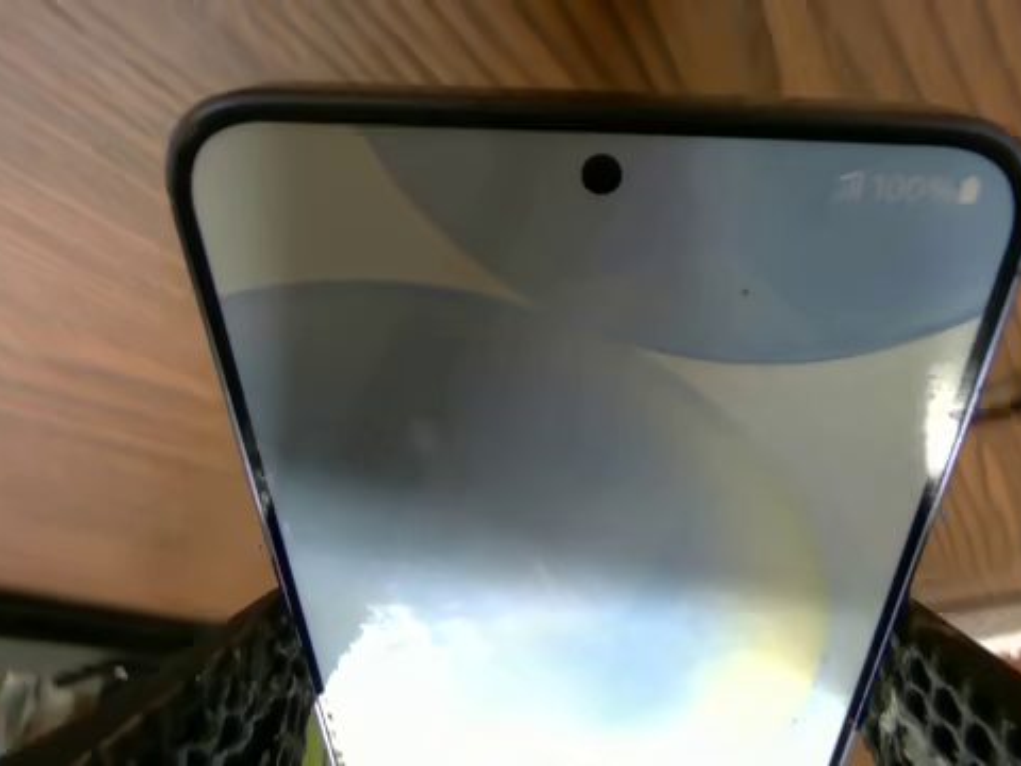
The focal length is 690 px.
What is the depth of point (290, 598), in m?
0.084
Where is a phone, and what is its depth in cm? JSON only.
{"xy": [605, 322], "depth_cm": 6.5}
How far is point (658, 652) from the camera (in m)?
0.087
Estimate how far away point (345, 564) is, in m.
0.081
